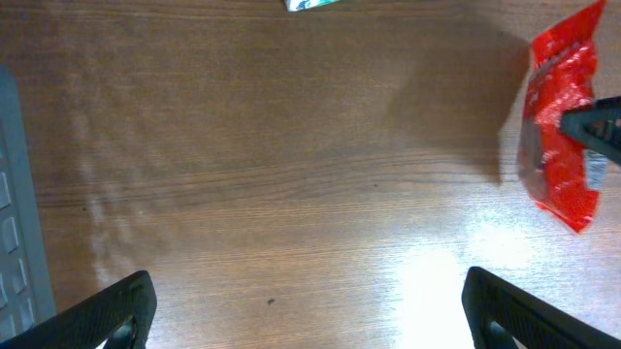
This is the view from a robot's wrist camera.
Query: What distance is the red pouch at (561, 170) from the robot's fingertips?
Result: Something like 26.6 centimetres.
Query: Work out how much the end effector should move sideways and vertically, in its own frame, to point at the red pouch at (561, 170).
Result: Move the gripper 20.7 centimetres right and 3.7 centimetres down.
